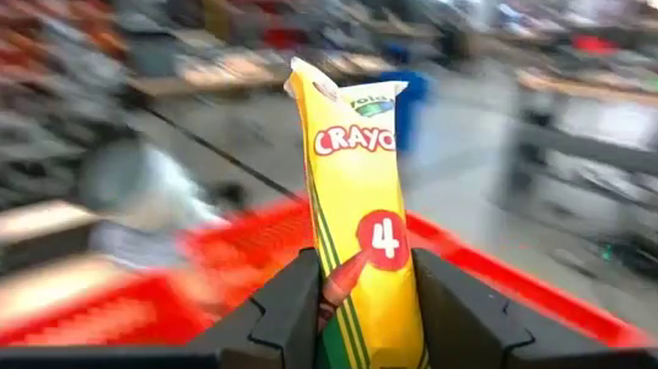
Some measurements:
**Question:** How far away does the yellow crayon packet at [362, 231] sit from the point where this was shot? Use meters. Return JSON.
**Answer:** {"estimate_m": 0.10}

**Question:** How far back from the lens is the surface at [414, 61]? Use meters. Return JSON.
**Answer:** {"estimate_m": 4.67}

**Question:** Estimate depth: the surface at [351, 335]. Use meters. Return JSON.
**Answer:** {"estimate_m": 0.09}

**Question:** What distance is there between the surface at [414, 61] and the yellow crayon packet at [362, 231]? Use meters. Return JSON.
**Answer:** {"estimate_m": 4.89}

